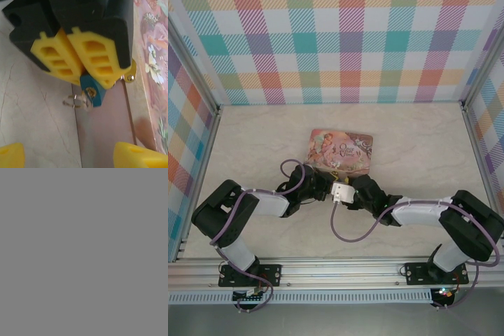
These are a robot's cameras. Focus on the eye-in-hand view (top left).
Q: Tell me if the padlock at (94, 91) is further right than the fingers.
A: yep
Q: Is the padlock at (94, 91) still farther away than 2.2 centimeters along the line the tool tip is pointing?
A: yep
